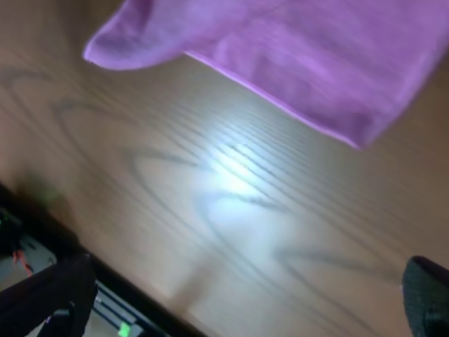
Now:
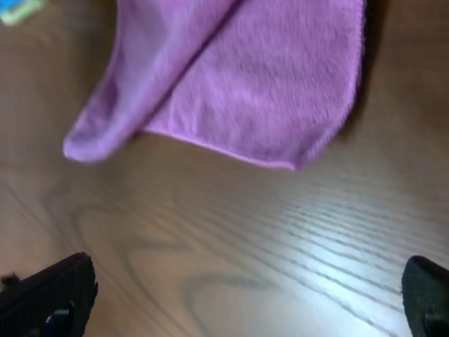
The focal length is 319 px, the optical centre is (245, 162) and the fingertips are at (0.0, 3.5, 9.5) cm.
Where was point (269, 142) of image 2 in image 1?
[322, 109]
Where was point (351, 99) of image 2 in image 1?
[406, 104]
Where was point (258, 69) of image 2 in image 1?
[329, 45]
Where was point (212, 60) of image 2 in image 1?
[285, 19]
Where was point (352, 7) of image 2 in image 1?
[433, 33]
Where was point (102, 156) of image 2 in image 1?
[132, 68]
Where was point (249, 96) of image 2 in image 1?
[314, 65]
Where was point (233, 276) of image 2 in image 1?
[255, 199]
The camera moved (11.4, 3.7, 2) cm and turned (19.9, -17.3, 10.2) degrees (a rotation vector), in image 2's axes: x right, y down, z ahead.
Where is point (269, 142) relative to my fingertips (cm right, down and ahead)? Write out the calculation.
Same point in image 1: (322, 109)
Lens distortion: small
Corrected for the turn = (322, 109) rotated by (-19.9, 17.3, -10.2) degrees = (433, 198)
Parallax in x = 433 - 269 = 164 px
Pixels from centre = 433 - 245 = 188 px
Depth = (focal length * move right - pixels from centre * move ahead) / parallax = (319 * 11.4 - 188 * 2) / 164 = (3636.6 - 376) / 164 = 3260.6 / 164 = 19.9 cm
Right of the camera = (x - centre x) * depth / focal length = (269 - 245) * 19.9 / 319 = 1.5 cm
Down from the camera = (y - centre y) * depth / focal length = (142 - 162) * 19.9 / 319 = -1.2 cm
From the fingertips = (right, down, depth) - fingertips = (1.5, -1.2, 19.9) - (0.0, 3.5, 9.5) = (1.5, -4.7, 10.4) cm
Would closing now pinch that exact spot? no
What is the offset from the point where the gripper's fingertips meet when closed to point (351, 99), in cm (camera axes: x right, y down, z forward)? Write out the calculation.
Same point in image 1: (406, 104)
Lens distortion: small
Corrected for the turn = (406, 104) rotated by (-19.9, 17.3, -10.2) degrees = (542, 172)
Parallax in x = 542 - 351 = 191 px
Pixels from centre = 542 - 245 = 297 px
Depth = (focal length * move right - pixels from centre * move ahead) / parallax = (319 * 11.4 - 297 * 2) / 191 = (3636.6 - 594) / 191 = 3042.6 / 191 = 15.9 cm
Right of the camera = (x - centre x) * depth / focal length = (351 - 245) * 15.9 / 319 = 5.3 cm
Down from the camera = (y - centre y) * depth / focal length = (99 - 162) * 15.9 / 319 = -3.1 cm
From the fingertips = (right, down, depth) - fingertips = (5.3, -3.1, 15.9) - (0.0, 3.5, 9.5) = (5.3, -6.6, 6.4) cm
Would closing now pinch that exact spot? no
